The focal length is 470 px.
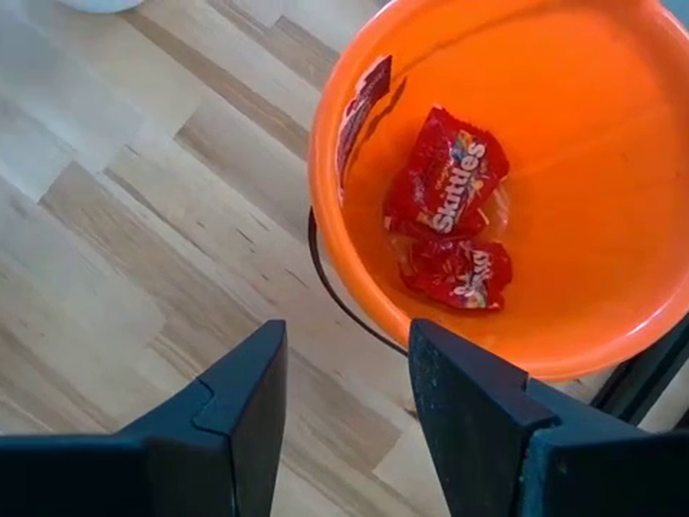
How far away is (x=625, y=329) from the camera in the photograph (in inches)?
7.44

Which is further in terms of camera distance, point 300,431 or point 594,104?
point 300,431

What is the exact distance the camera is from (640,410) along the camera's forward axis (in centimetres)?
31.4

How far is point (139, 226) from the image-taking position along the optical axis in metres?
0.302

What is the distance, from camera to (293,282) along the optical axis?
0.310m

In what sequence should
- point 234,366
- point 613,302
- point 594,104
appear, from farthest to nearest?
point 594,104 → point 613,302 → point 234,366

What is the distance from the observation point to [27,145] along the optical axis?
29.7 centimetres

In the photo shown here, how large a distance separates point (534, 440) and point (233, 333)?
0.266 metres

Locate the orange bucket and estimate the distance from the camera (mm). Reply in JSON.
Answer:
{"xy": [646, 131], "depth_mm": 217}

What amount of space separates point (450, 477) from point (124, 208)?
284 millimetres

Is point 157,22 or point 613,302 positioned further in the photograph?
point 157,22

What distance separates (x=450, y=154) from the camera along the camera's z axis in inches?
11.46

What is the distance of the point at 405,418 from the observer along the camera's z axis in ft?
1.029

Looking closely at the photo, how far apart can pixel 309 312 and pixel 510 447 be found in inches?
9.85

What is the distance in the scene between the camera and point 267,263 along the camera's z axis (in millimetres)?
309

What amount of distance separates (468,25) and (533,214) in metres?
0.130

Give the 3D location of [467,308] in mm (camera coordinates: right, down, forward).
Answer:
(65, 26, 253)

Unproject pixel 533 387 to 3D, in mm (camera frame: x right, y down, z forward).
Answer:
(29, 20, 74)
